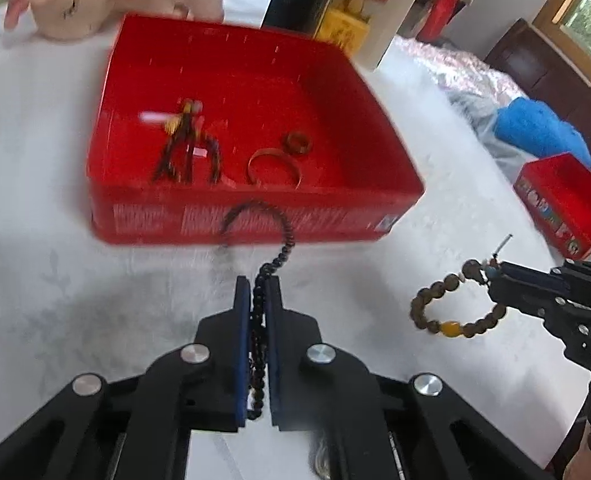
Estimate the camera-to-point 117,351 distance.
18.4 centimetres

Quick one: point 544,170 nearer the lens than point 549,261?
nope

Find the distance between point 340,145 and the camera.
35.9 centimetres

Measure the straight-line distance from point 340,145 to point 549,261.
38.4 centimetres

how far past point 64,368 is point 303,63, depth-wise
21.3 centimetres

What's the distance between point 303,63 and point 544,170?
61.4 centimetres

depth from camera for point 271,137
33.2 centimetres

